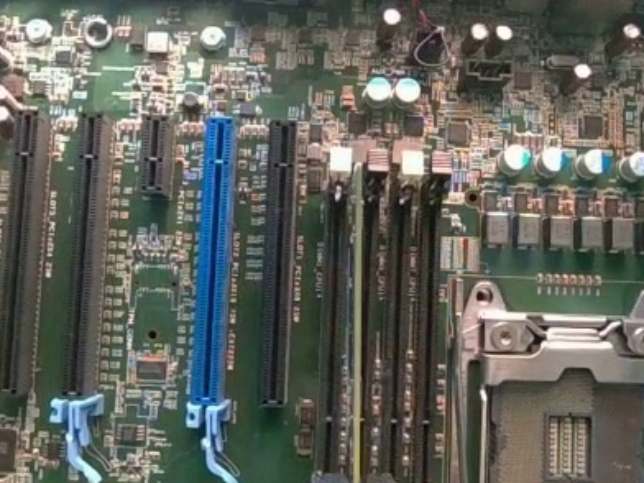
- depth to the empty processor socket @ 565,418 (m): 0.207
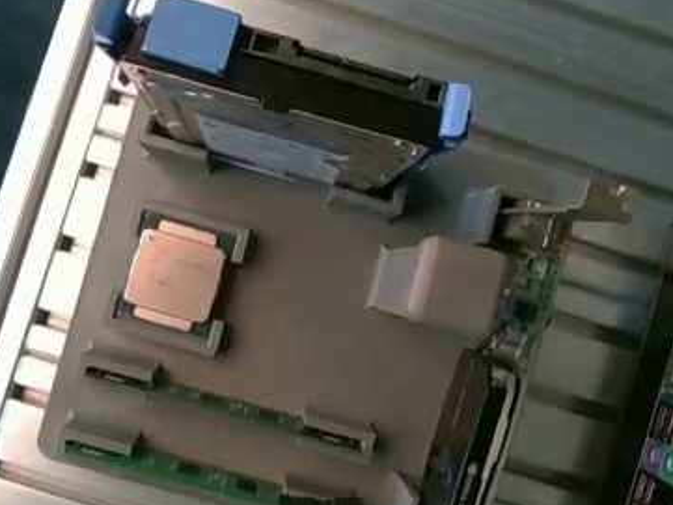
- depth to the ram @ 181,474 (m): 0.347
